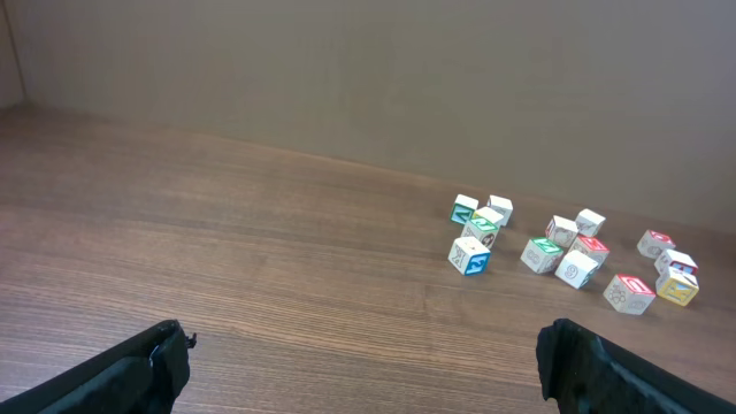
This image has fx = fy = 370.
Input: Compared to 7.5 centimeters, is the pale cube at (468, 258) wider? Answer yes or no.
Output: No
Input: Tell me the distance between the camera and the white cube at (579, 266). [centimeters] Leave out the unit.
Output: 42.5
Input: I'm wondering how far the green-faced cube at (543, 252) is from the white cube at (579, 266). [centimeters] Leave out the unit.
Output: 4.1
